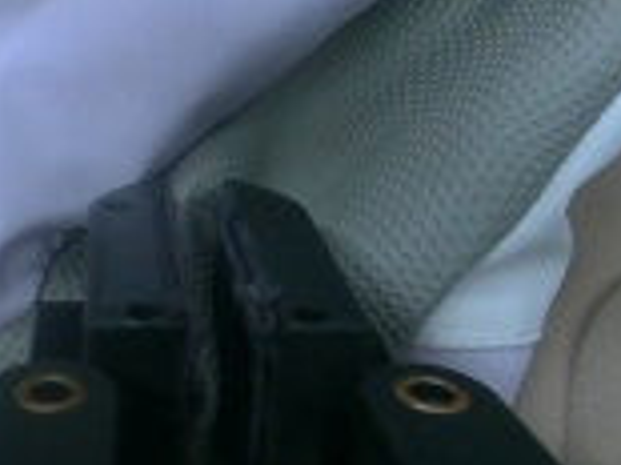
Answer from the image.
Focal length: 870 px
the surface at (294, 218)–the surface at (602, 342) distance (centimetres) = 5.8
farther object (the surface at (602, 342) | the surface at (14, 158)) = surface at (602, 342)
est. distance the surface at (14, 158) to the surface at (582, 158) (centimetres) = 5.9
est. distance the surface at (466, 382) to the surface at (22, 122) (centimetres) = 5.1
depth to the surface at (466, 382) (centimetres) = 7.8
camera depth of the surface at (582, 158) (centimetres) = 9.6
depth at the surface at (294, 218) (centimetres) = 9.5
